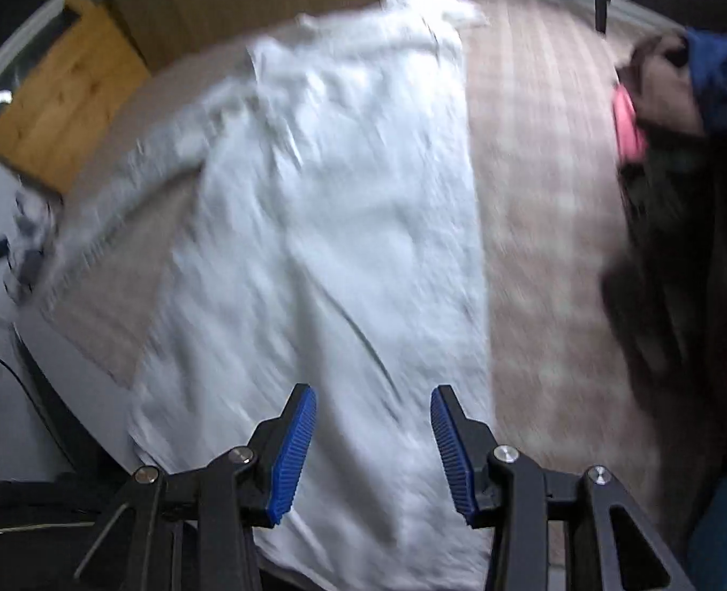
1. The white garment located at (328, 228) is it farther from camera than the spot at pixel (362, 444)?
yes
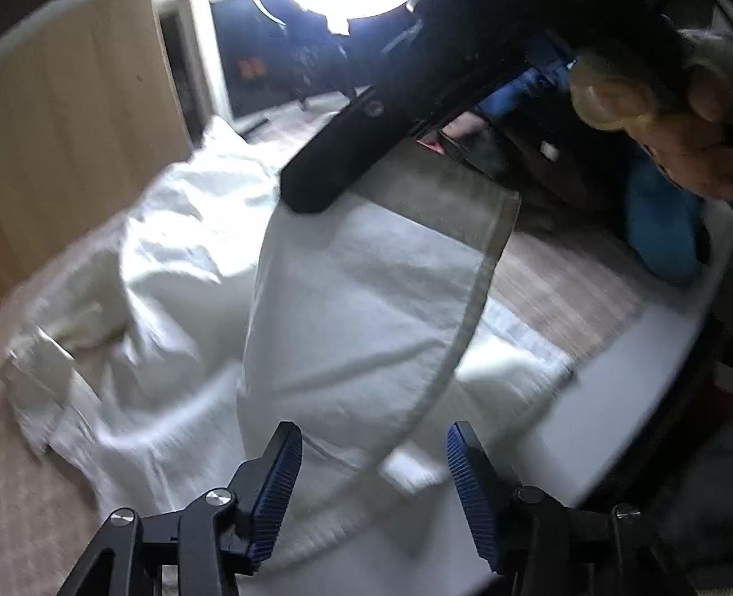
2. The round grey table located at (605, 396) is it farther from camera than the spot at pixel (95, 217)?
no
